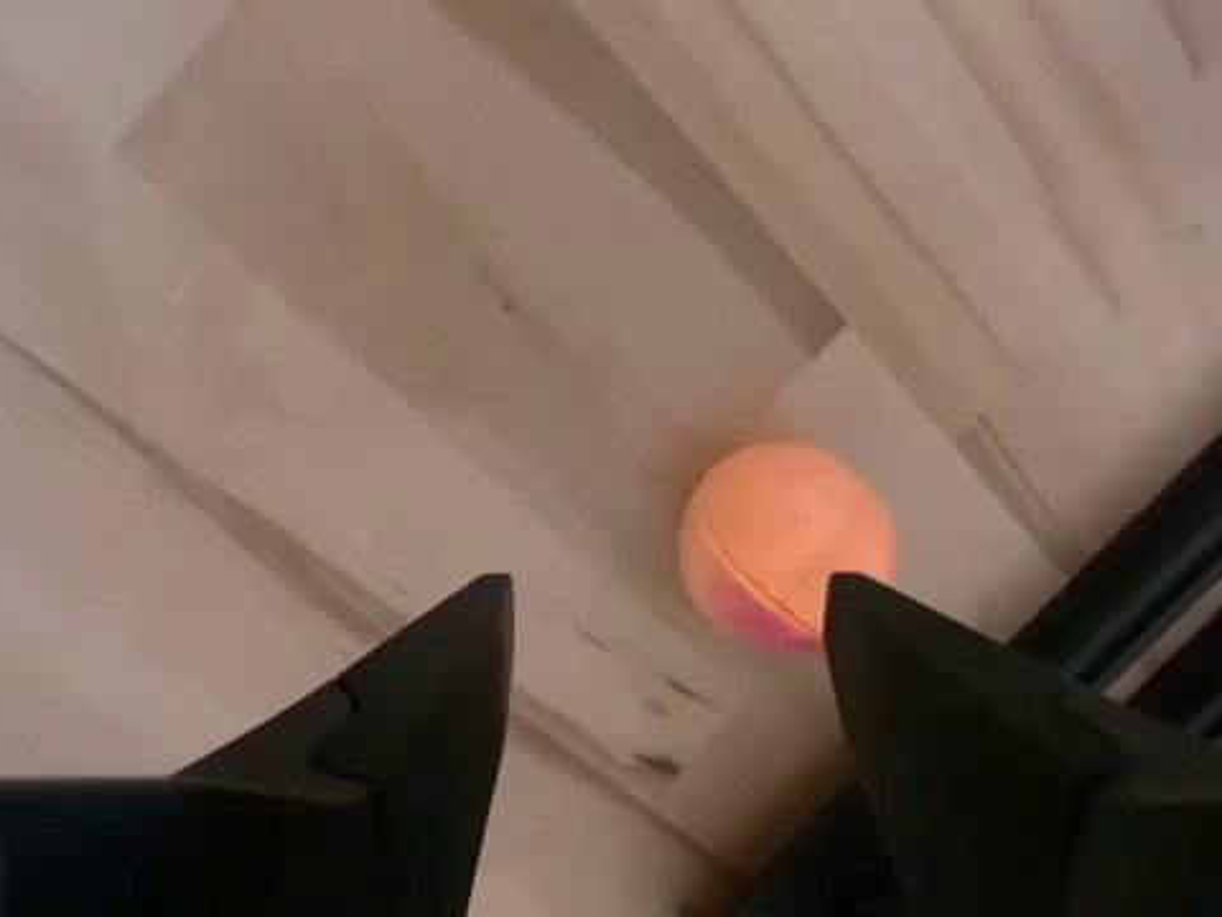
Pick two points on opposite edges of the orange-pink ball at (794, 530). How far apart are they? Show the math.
True size ~ 4.8 cm
Opposite edges: (704, 615), (853, 476)
Apparent size = sqrt((853 - 704)**2 + (615 - 476)**2) = 204 px
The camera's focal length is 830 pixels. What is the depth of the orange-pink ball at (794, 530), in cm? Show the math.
Distance = focal length * true size / apparent size = 830 * 4.8 / 204 = 19.5 cm
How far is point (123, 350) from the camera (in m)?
0.184
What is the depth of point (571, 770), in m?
0.235
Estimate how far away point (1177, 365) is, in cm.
23.7
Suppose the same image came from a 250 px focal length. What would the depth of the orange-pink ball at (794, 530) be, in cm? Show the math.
Distance = focal length * true size / apparent size = 250 * 4.8 / 204 = 5.9 cm
